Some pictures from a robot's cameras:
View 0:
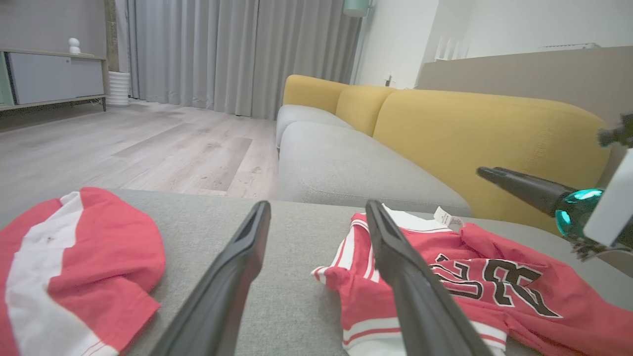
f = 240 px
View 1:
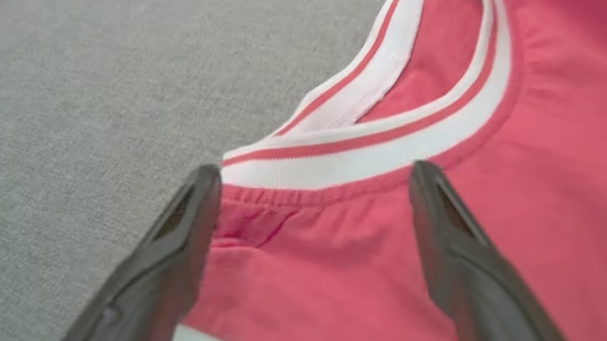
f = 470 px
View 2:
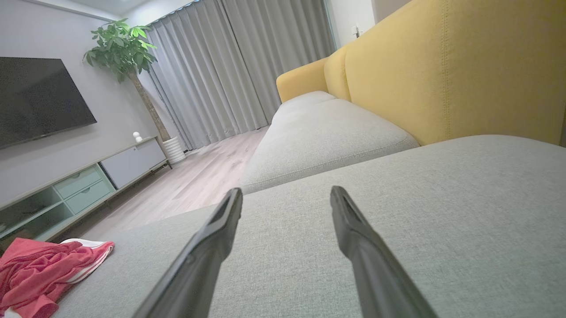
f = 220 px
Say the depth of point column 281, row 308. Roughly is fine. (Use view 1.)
13 cm
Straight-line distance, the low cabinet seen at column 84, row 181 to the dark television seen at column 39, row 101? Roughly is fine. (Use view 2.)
87 cm
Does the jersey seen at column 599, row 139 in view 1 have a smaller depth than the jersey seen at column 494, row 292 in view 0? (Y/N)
Y
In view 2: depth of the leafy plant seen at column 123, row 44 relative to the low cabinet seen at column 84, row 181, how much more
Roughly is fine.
74 cm
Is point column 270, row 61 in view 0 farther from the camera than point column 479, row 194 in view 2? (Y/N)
Y
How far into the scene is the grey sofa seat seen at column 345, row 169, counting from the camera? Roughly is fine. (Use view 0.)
73 cm
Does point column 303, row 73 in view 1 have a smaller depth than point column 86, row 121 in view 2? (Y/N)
Y
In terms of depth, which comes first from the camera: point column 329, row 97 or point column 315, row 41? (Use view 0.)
point column 329, row 97
